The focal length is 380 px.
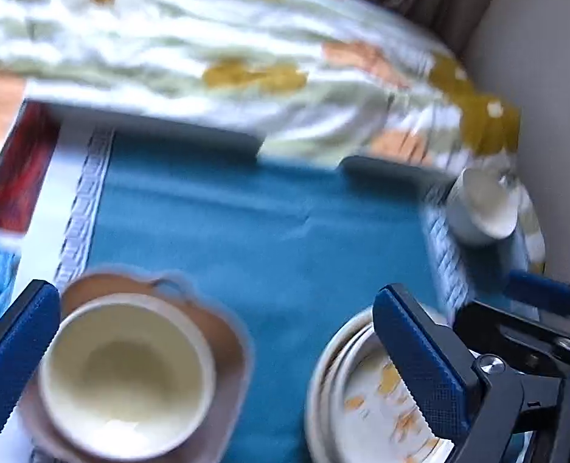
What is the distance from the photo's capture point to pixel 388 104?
851mm

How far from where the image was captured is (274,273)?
1.219 feet

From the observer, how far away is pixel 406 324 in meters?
0.099

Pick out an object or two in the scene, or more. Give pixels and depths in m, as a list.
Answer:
- cream bowl [127, 390]: 0.255 m
- shallow brownish-pink dish [224, 439]: 0.227 m

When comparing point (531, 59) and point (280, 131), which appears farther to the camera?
point (531, 59)

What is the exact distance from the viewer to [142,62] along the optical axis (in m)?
0.679

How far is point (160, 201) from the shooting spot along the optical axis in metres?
0.361

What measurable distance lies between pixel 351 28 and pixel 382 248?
822mm

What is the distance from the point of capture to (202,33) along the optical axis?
0.788 m

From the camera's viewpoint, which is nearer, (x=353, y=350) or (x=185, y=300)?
(x=185, y=300)

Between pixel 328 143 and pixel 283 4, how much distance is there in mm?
502

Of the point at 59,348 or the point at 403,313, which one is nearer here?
the point at 403,313

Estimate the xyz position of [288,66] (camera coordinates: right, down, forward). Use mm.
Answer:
(16, -376, 806)

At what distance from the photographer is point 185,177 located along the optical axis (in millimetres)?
383

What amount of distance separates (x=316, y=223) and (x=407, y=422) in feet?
0.777

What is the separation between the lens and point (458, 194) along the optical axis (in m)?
0.453

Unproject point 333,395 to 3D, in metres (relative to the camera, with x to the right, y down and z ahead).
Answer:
(0.044, 0.135, 0.286)

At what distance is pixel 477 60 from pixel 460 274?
1250mm
